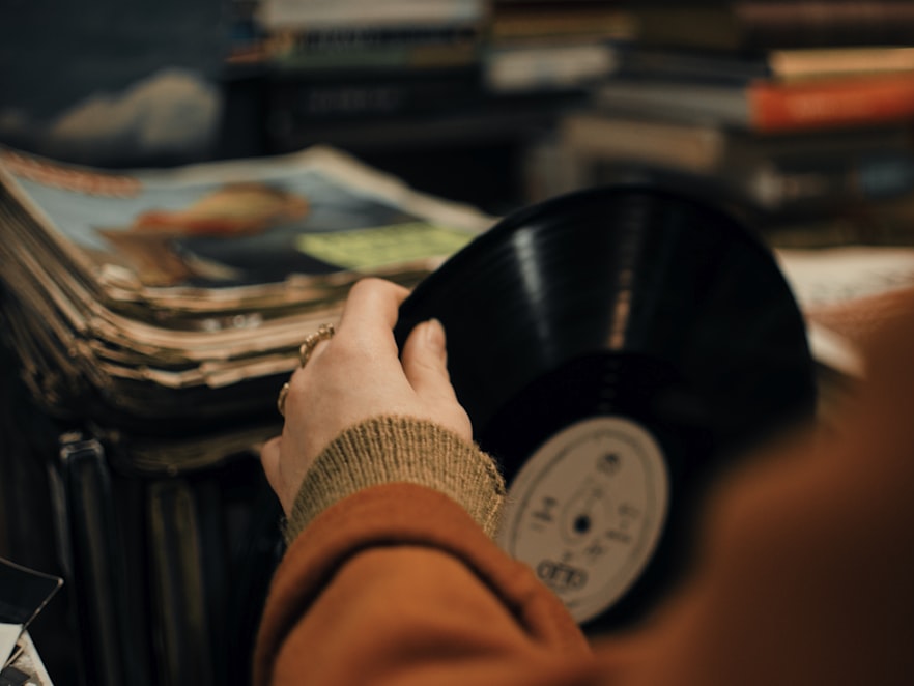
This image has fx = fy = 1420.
> Check the length of the knitted sweater cuff at 400,464. I need it in metres. Just the number.
0.071
> The book at 749,160 or the black vinyl record at 617,378: which one is farther away from the camera?
book
> Which is closest to the camera between the red book at 787,102 and the knitted sweater cuff at 400,464?
knitted sweater cuff
